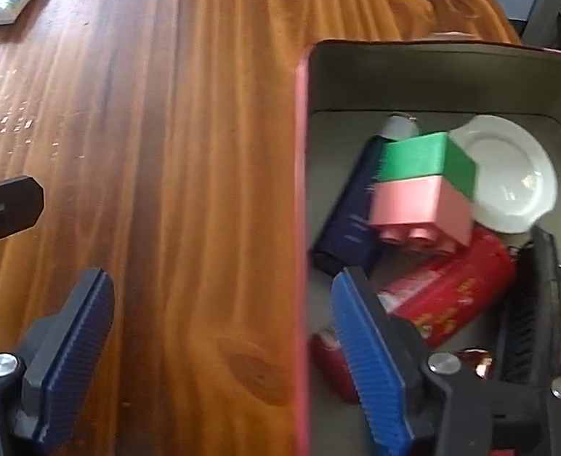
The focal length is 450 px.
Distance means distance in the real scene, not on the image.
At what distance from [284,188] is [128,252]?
0.081 meters

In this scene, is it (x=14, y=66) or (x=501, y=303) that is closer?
(x=501, y=303)

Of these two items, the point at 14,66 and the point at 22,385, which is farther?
the point at 14,66

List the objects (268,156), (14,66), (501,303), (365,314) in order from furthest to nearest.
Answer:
(14,66), (268,156), (501,303), (365,314)

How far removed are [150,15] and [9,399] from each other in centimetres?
27.6

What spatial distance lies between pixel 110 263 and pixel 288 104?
0.127m

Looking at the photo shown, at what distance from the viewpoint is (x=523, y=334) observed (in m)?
0.155

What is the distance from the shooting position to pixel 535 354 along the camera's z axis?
0.142 meters

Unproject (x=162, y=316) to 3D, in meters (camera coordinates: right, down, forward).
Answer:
(-0.051, 0.040, 0.192)

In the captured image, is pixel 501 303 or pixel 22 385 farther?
pixel 501 303

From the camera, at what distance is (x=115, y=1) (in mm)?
280

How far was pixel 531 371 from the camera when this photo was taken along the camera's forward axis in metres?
0.139

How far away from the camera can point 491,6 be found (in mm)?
284

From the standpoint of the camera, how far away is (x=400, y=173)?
0.573 ft

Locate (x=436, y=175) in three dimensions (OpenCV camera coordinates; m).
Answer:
(0.059, -0.018, 0.161)

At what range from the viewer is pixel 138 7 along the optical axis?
277 millimetres

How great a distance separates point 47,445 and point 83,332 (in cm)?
3.3

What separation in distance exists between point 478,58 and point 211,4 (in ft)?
0.600

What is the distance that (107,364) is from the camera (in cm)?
18.1

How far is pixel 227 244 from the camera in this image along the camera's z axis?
8.13 inches

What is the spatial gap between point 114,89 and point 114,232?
95 millimetres

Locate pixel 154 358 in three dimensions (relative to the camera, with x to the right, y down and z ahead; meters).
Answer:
(-0.053, 0.058, 0.184)

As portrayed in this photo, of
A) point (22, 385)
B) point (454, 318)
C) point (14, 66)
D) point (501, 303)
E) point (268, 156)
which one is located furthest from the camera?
point (14, 66)
